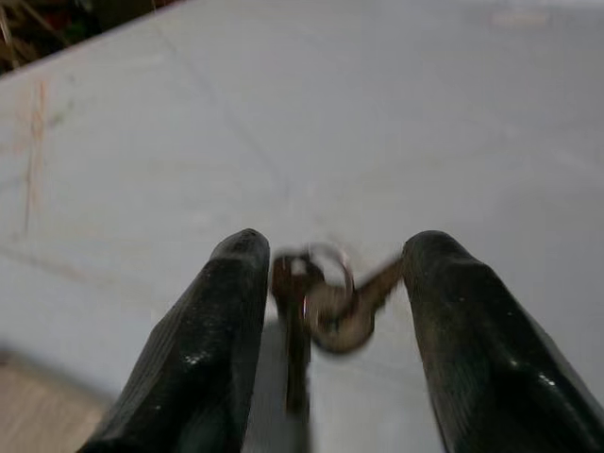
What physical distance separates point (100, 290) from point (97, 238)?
3.1 cm

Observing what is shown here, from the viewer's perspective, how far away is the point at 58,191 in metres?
0.19

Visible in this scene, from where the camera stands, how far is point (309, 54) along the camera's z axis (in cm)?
29.3

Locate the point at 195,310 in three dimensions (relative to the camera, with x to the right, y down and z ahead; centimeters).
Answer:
(-1.7, 1.5, 6.3)

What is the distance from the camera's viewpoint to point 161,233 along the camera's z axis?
156 millimetres

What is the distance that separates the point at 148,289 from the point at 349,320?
7.1cm

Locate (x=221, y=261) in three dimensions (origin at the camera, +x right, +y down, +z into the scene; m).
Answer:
(-0.016, 0.008, 0.075)

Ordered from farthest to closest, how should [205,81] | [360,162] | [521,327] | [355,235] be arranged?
1. [205,81]
2. [360,162]
3. [355,235]
4. [521,327]

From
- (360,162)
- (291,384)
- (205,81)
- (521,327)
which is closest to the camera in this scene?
(521,327)

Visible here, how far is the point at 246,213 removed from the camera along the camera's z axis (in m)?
0.16

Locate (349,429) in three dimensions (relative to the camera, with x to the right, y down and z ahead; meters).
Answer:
(0.012, 0.050, 0.091)

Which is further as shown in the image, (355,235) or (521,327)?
(355,235)

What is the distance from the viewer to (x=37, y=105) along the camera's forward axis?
0.26 meters

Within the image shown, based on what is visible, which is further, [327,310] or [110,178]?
[110,178]

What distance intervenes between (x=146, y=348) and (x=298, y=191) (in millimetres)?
112

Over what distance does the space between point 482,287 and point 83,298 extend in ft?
0.42

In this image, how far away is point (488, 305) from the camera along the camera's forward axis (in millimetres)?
64

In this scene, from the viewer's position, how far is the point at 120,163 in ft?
0.66

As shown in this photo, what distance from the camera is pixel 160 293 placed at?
13.2 cm

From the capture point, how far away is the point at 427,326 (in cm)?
7.8

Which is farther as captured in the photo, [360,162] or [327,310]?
[360,162]

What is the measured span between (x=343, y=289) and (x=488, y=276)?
0.07m

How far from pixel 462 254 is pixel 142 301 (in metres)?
0.10
